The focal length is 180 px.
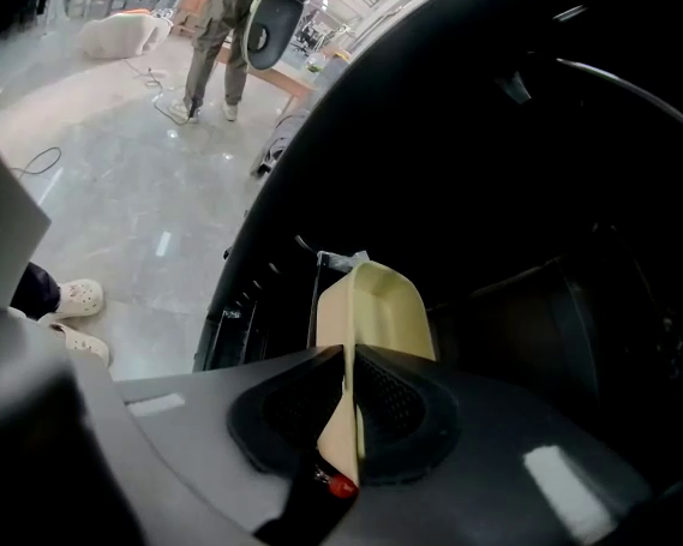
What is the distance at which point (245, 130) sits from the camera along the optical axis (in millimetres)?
1017

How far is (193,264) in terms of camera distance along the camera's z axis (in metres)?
0.614

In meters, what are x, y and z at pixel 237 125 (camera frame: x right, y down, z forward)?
(-0.776, -1.047, 0.980)

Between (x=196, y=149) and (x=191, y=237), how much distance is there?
0.582 meters

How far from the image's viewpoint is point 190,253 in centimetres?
61.4

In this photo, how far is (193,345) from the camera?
0.532m

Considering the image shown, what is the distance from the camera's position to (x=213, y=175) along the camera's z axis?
77.0 centimetres

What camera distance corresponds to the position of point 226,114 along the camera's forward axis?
92.0 centimetres

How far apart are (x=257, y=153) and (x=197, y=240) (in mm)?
763

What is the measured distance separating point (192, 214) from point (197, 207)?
1.82 inches

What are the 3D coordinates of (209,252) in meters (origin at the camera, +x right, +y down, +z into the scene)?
(-0.550, -0.076, 0.667)

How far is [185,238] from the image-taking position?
615mm

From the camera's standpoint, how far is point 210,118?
84.5 centimetres

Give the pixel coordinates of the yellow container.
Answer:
[382,310]
